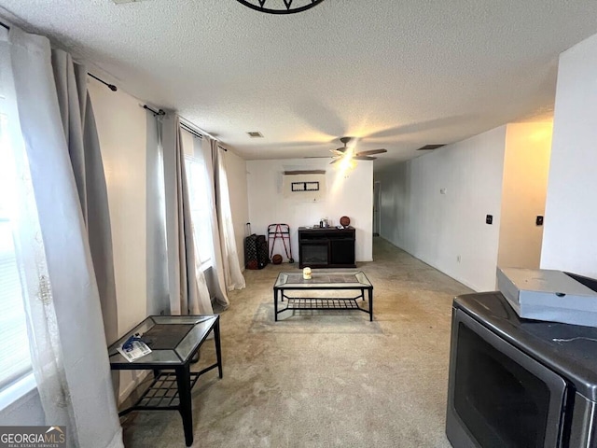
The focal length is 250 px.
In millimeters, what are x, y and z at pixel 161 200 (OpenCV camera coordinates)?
(-1265, -220, 2297)

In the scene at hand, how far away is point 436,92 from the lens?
2.03 m

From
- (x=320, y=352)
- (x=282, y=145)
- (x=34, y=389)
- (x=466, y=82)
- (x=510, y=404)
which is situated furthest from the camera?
(x=282, y=145)

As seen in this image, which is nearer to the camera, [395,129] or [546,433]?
[546,433]

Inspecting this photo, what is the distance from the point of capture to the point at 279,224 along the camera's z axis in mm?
5500

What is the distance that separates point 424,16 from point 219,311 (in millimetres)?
3331

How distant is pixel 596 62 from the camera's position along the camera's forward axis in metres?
1.35

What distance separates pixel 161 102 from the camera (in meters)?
2.14

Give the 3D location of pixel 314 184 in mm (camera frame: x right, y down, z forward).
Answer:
(353, -857, 5367)

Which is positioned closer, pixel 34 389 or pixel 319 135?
pixel 34 389

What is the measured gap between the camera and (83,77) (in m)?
1.39

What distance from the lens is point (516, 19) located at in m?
1.18

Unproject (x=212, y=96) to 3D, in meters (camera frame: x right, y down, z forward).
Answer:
(-0.71, -1.05, 2.05)

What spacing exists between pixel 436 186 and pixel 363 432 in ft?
14.6

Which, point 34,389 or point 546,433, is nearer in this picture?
point 546,433

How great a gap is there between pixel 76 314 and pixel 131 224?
0.87 meters

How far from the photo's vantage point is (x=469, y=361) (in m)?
1.23

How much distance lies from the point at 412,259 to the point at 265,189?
3583mm

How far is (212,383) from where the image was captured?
1.94 metres

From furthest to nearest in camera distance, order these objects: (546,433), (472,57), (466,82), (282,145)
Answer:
(282,145), (466,82), (472,57), (546,433)

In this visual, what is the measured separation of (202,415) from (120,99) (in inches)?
91.2

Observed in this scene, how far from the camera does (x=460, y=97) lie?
2143 mm

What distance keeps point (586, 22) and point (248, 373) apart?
2.99m
